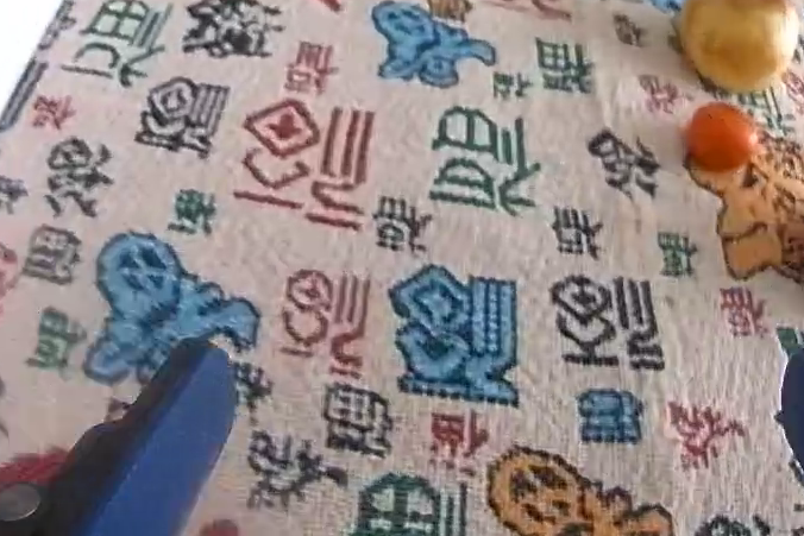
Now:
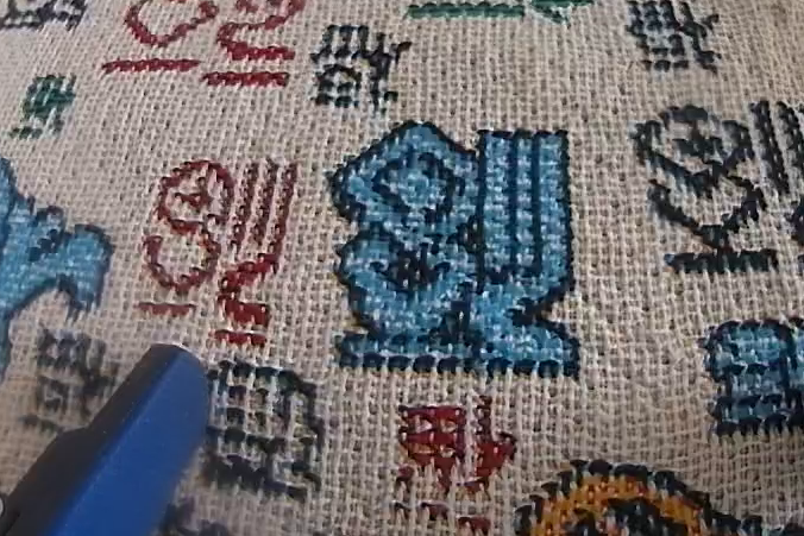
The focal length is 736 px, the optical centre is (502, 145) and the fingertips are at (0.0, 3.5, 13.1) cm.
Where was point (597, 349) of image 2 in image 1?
[527, 395]
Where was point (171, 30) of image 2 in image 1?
[279, 178]
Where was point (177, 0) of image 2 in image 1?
[279, 156]
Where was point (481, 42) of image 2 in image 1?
[471, 222]
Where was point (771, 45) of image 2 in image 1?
[629, 245]
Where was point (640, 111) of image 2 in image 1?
[555, 275]
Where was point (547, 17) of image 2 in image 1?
[508, 212]
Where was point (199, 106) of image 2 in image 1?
[306, 235]
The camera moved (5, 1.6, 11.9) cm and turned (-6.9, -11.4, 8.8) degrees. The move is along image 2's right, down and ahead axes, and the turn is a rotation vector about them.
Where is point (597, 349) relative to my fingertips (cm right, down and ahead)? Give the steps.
Same point in image 1: (527, 395)
Lens distortion: small
With the camera's turn undone = (527, 395) rotated by (6.9, 11.4, -8.8) degrees = (705, 288)
Parallax in x = 705 - 597 = 108 px
Pixels from centre = 705 - 502 = 203 px
Depth = (focal length × move right - pixels from centre × move ahead) / parallax = (736 × 5 - 203 × 11.9) / 108 = (3680 - 2415.7) / 108 = 1264.3 / 108 = 11.7 cm
Right of the camera ≈ 1.6 cm
Down from the camera ≈ 3.4 cm
Offset = (right, down, depth) - fingertips = (1.6, 3.4, 11.7) - (0.0, 3.5, 13.1) = (1.6, -0.1, -1.4) cm
Between the fingers? yes
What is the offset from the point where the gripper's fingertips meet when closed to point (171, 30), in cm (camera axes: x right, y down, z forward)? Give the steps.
Same point in image 1: (279, 178)
Lens distortion: significant, but it mostly cancels in the depth
With the camera's turn undone = (279, 178) rotated by (6.9, 11.4, -8.8) degrees = (432, 111)
Parallax in x = 432 - 171 = 261 px
Pixels from centre = 432 - 502 = -70 px
Depth = (focal length × move right - pixels from centre × move ahead) / parallax = (736 × 5 - (-70) × 11.9) / 261 = (3680 - (-833)) / 261 = 4513 / 261 = 17.3 cm
Right of the camera ≈ -8.5 cm
Down from the camera ≈ -3.0 cm
Offset = (right, down, depth) - fingertips = (-8.5, -3.0, 17.3) - (0.0, 3.5, 13.1) = (-8.5, -6.5, 4.2) cm
Between the fingers? no
